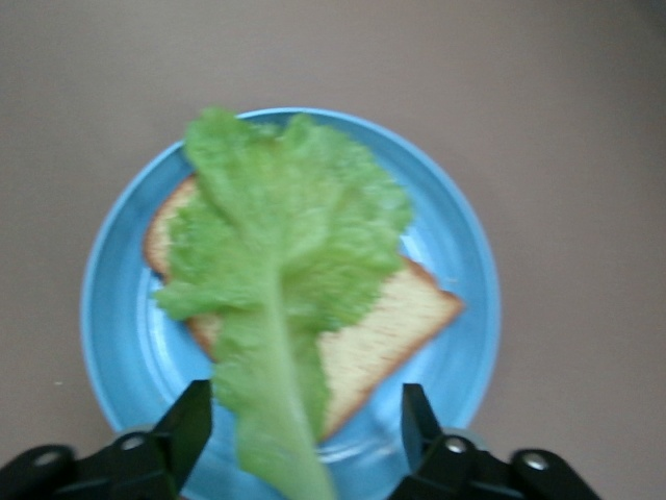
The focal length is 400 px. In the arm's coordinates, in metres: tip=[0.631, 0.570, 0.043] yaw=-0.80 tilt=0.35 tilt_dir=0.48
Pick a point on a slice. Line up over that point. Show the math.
Slice: at (412, 309)
Going straight down, the gripper lands at: (309, 398)
Offset right in the picture ≈ 0.053 m
Offset up in the picture ≈ 0.038 m
Picture right, in the arm's axes = (cos(yaw), sin(yaw)) = (cos(-0.80), sin(-0.80)) = (0.697, -0.717)
Picture up, in the arm's axes = (-sin(yaw), cos(yaw)) = (0.717, 0.697)
Move = offset right × picture right + offset up × picture up = 0.053 × (0.697, -0.717) + 0.038 × (0.717, 0.697) = (0.064, -0.012) m
Goal = tip + move = (0.631, 0.570) + (0.064, -0.012) = (0.695, 0.558) m
Length of the move = √(0.064² + (-0.012)²) = 0.065 m
Lined up to begin with (within 0.02 m)? 0.065 ≥ 0.02, so no
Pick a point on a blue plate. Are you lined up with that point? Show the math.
Blue plate: at (142, 356)
Going straight down, the gripper lands at: (309, 398)
Offset right in the picture ≈ -0.077 m
Offset up in the picture ≈ 0.017 m
Picture right, in the arm's axes = (cos(yaw), sin(yaw)) = (cos(-0.80), sin(-0.80)) = (0.697, -0.717)
Picture up, in the arm's axes = (-sin(yaw), cos(yaw)) = (0.717, 0.697)
Move = offset right × picture right + offset up × picture up = -0.077 × (0.697, -0.717) + 0.017 × (0.717, 0.697) = (-0.041, 0.067) m
Goal = tip + move = (0.631, 0.570) + (-0.041, 0.067) = (0.590, 0.637) m
Length of the move = √((-0.041)² + 0.067²) = 0.079 m
Lined up (within 0.02 m)? 0.079 ≥ 0.02, so no
